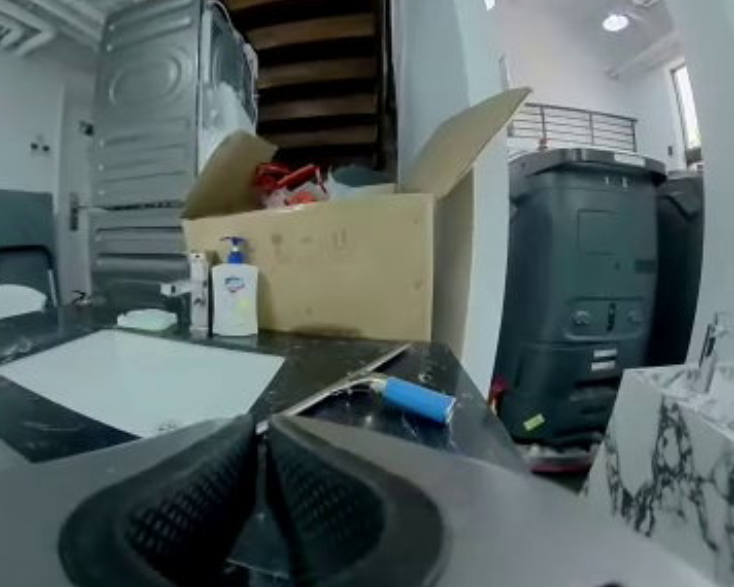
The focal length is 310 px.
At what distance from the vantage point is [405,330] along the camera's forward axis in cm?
65.6

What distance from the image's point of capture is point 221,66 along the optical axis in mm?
898

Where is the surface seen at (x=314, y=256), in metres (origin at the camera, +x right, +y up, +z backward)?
(-0.099, 0.071, -0.598)

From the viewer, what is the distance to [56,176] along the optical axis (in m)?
1.626

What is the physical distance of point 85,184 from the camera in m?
1.976

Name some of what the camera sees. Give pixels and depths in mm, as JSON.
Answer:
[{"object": "blue handle", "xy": [415, 400], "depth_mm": 372}]

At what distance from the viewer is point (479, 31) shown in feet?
2.432

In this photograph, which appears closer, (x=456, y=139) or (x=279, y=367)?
(x=279, y=367)

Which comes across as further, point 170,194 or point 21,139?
point 21,139

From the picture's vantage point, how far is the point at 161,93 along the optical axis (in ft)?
2.523

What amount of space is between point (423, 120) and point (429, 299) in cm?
115.4

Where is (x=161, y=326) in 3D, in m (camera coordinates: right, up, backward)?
(-0.433, -0.082, -0.572)

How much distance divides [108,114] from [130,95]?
0.401 ft

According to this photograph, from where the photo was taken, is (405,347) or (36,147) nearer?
(405,347)

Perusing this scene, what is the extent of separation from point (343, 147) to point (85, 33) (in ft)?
7.511

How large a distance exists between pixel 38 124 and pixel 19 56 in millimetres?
610

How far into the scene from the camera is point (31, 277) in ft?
4.518

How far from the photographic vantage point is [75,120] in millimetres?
1709
